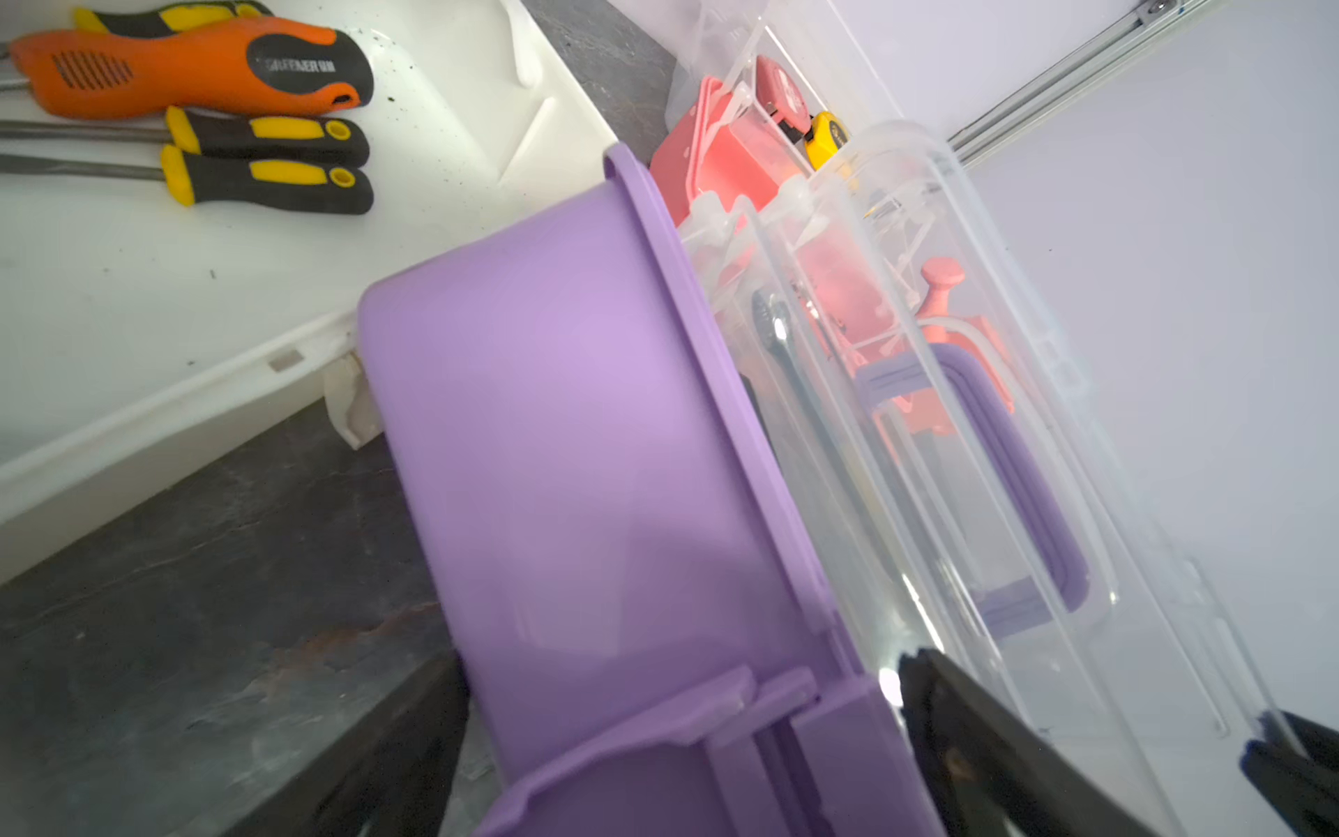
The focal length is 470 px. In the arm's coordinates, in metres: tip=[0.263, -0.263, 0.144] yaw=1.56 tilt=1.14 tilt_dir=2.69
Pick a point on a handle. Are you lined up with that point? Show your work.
Handle: pixel (286, 184)
Going straight down, the gripper lands at: (673, 678)
Offset right in the picture ≈ -0.102 m
Offset up in the picture ≈ 0.157 m
Picture right, in the arm's axes = (cos(yaw), sin(yaw)) = (cos(1.56), sin(1.56)) = (0.011, 1.000)
Picture up, in the arm's axes = (-sin(yaw), cos(yaw)) = (-1.000, 0.011)
Move = offset right * picture right + offset up * picture up = -0.102 * (0.011, 1.000) + 0.157 * (-1.000, 0.011) = (-0.158, -0.100) m
Target = tip + move = (0.263, -0.263) + (-0.158, -0.100) = (0.105, -0.363) m
Length of the move = sqrt((-0.158)^2 + (-0.100)^2) = 0.187 m
Lined up (within 0.02 m)? 0.187 >= 0.02, so no
